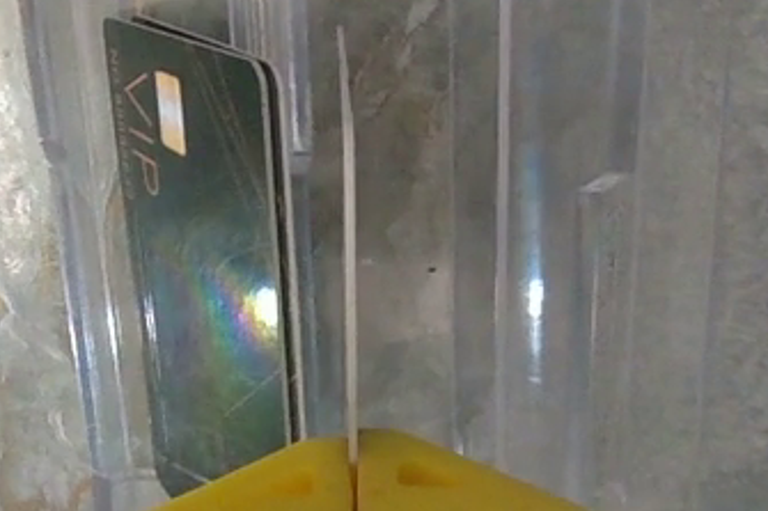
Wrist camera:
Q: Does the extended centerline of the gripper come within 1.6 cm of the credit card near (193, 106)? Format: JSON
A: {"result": false}
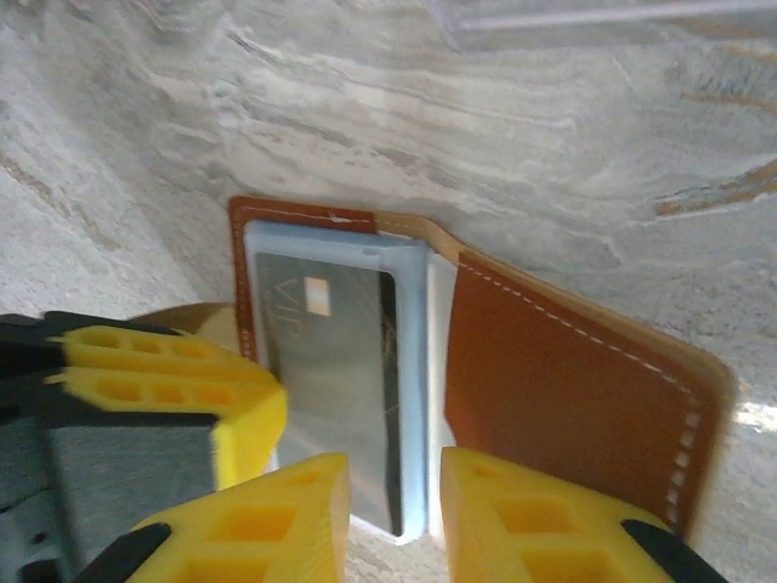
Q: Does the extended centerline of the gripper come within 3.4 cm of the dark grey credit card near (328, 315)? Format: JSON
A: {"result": true}
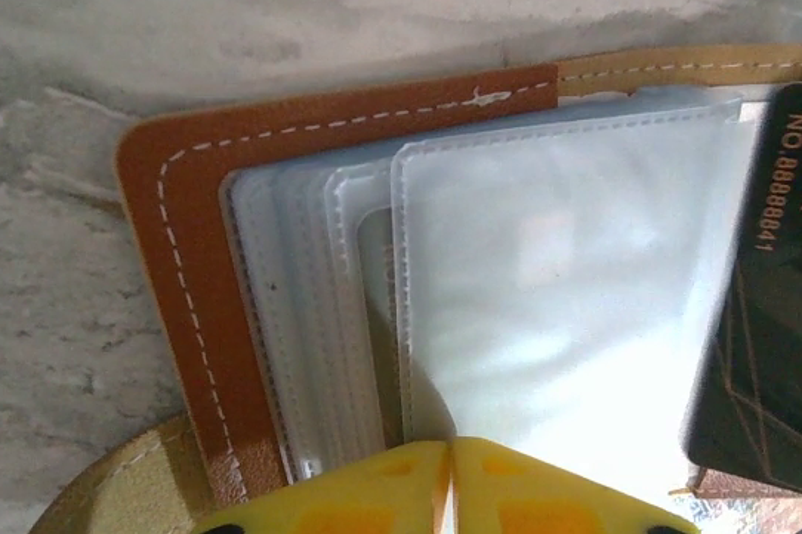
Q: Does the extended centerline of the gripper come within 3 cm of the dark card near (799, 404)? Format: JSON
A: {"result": false}
